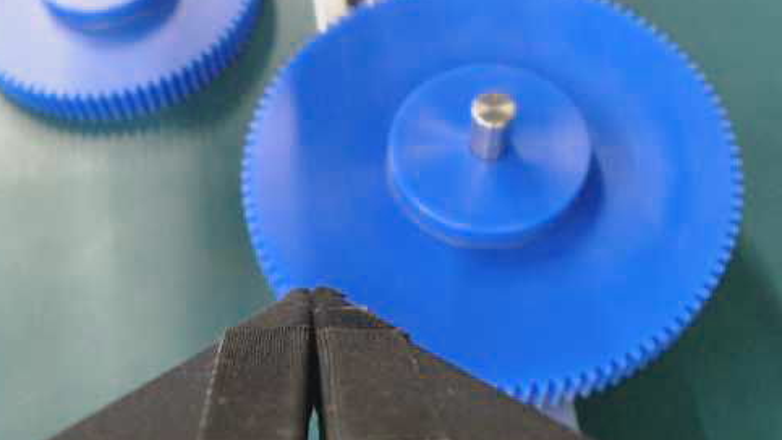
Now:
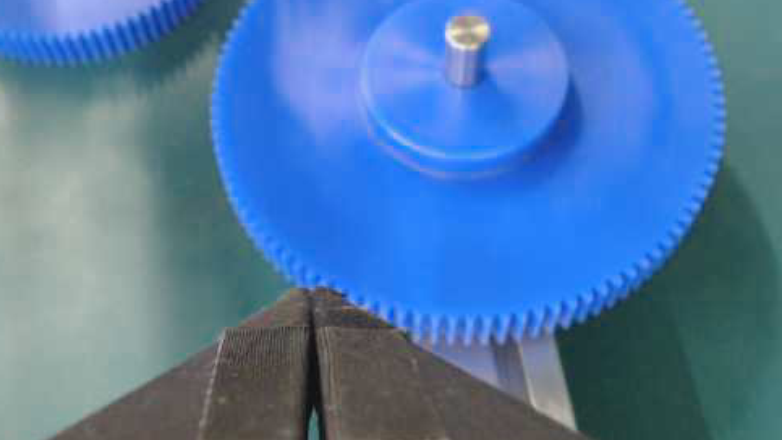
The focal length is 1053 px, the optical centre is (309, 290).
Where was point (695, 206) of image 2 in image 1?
[712, 281]
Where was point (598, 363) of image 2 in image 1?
[615, 430]
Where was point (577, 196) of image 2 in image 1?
[597, 270]
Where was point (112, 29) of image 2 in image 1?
[145, 88]
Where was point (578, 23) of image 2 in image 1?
[601, 99]
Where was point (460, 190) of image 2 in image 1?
[484, 261]
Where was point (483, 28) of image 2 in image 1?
[509, 106]
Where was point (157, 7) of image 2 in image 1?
[189, 66]
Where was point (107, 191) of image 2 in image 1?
[136, 247]
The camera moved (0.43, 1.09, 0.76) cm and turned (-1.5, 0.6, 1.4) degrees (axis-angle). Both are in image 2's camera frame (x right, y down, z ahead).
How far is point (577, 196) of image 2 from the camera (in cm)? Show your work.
Match in image 1: (597, 270)
Lens distortion: small
Corrected for the turn = (597, 270) rotated by (1.5, -0.6, -1.4) degrees = (585, 236)
Shift in y = 236 − 196 = 40 px
Pixels from centre = 236 − 290 = -54 px
Depth = (focal length × move down − pixels from centre × move ahead) ÷ shift = (1053 × 1.09 − (-54) × 0.76) ÷ 40 = (1147.77 − (-41.04)) ÷ 40 = 1188.81 ÷ 40 = 29.7 cm
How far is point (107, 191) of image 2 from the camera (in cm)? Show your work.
Match in image 1: (136, 247)
Lens distortion: small
Corrected for the turn = (136, 247) rotated by (1.5, -0.6, -1.4) degrees = (123, 224)
Shift in y = 224 − 191 = 33 px
Pixels from centre = 224 − 290 = -66 px
Depth = (focal length × move down − pixels from centre × move ahead) ÷ shift = (1053 × 1.09 − (-66) × 0.76) ÷ 33 = (1147.77 − (-50.16)) ÷ 33 = 1197.93 ÷ 33 = 36.3 cm
